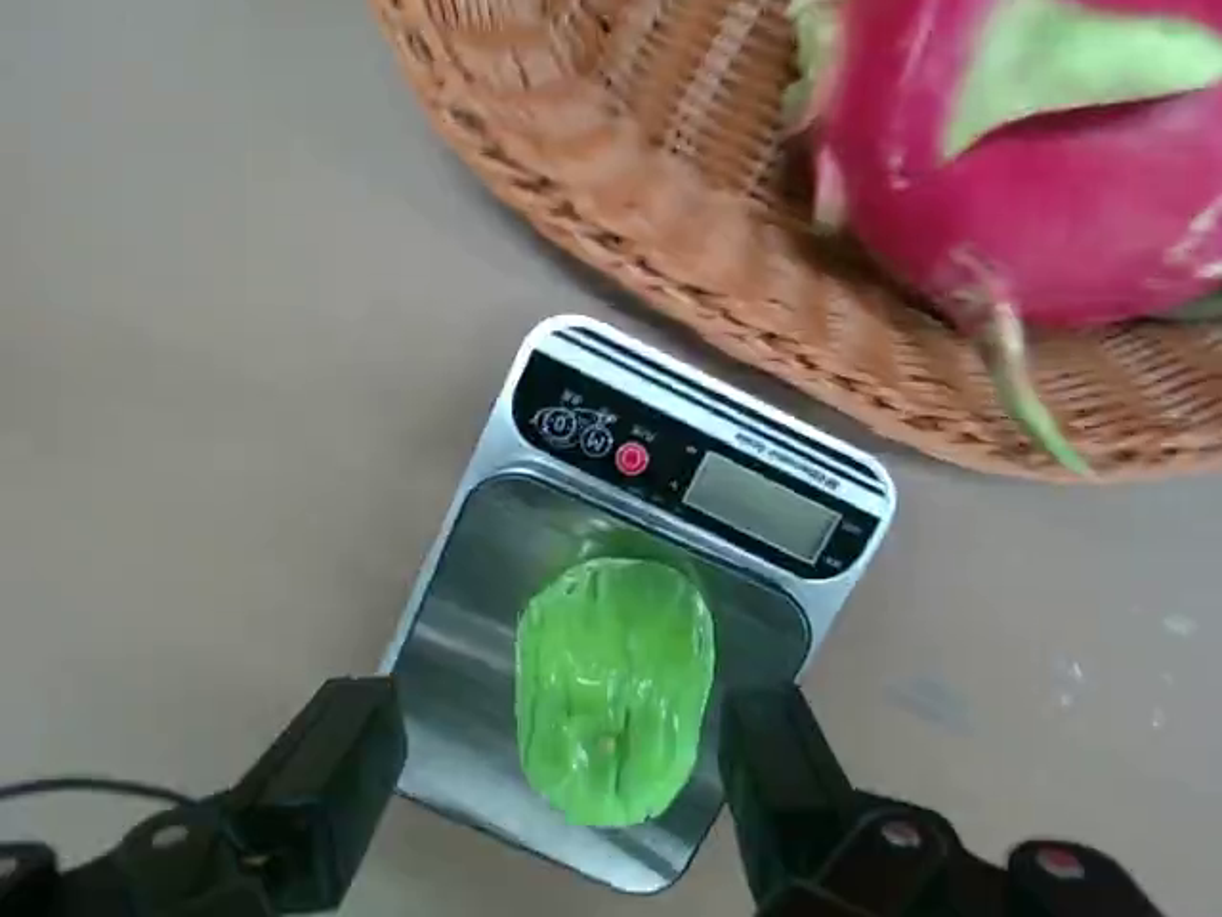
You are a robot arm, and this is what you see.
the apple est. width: 5.8 centimeters.
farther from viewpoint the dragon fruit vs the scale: The scale.
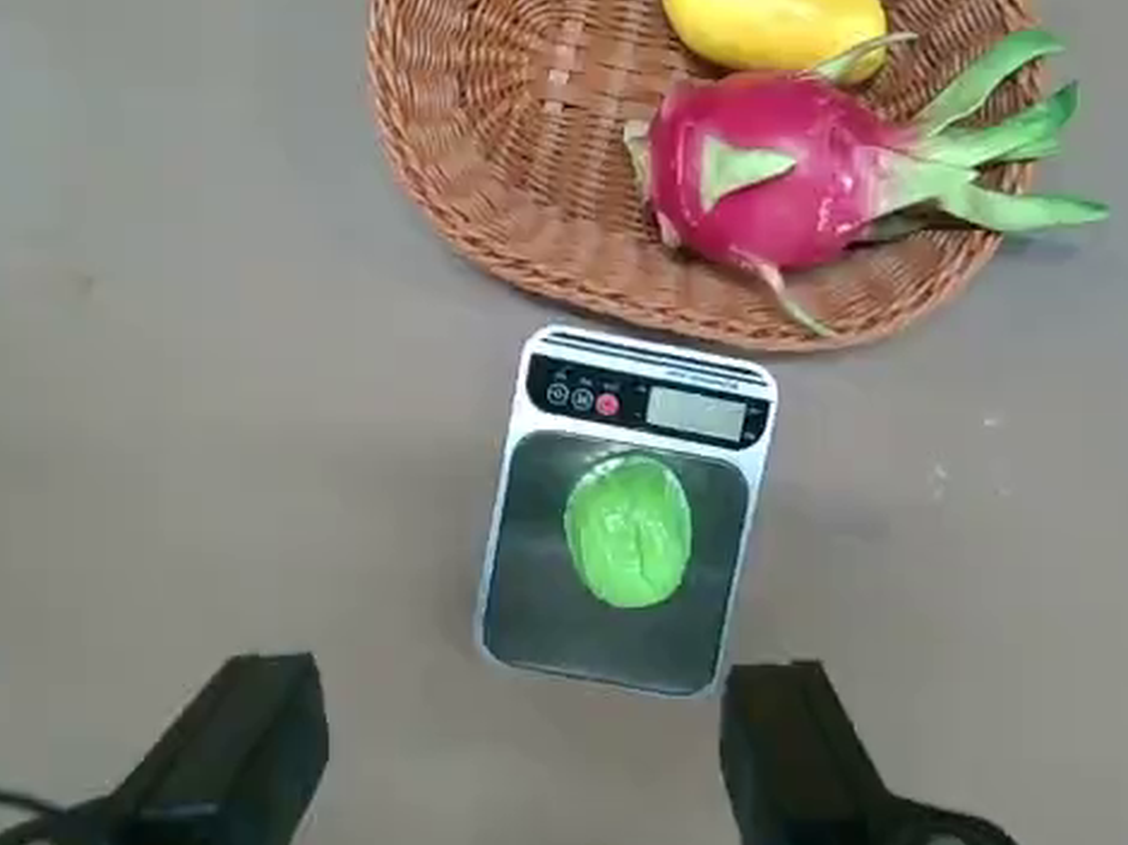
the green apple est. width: 6.4 centimeters.
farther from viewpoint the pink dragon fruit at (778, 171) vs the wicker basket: The wicker basket.
